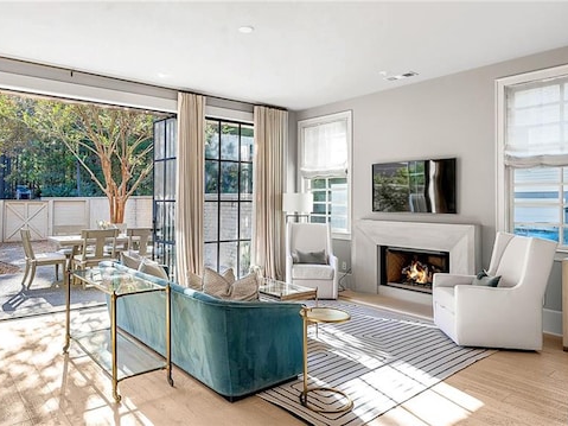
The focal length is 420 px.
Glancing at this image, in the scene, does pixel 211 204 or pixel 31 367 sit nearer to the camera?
pixel 31 367

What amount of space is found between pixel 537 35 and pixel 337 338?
338cm

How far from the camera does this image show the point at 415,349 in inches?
151

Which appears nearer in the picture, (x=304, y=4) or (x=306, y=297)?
(x=304, y=4)

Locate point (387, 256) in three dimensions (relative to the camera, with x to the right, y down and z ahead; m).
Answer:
(1.43, 0.62, 6.01)

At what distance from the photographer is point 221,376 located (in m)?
2.71

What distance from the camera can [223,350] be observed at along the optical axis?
8.70 ft

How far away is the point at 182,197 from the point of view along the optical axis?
5596mm

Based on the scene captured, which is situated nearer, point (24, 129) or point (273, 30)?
point (273, 30)

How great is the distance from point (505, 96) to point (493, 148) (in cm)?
57

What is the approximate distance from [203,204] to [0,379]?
131 inches

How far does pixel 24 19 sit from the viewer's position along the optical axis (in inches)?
131

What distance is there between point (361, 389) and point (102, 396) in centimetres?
177

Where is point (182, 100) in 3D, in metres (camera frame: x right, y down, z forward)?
(-1.39, -1.53, 5.57)

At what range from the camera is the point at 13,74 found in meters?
4.25

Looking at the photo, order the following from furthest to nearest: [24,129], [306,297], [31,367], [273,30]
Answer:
[24,129]
[306,297]
[273,30]
[31,367]

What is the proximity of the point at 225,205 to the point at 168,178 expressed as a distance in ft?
3.18

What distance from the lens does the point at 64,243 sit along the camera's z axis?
6.08 metres

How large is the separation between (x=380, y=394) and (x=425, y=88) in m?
3.98

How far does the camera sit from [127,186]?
34.4 ft

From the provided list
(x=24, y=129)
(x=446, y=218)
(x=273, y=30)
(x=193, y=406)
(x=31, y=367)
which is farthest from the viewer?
(x=24, y=129)

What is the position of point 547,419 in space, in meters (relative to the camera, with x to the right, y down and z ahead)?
(1.57, 1.23, 2.64)

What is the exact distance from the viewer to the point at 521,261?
158 inches
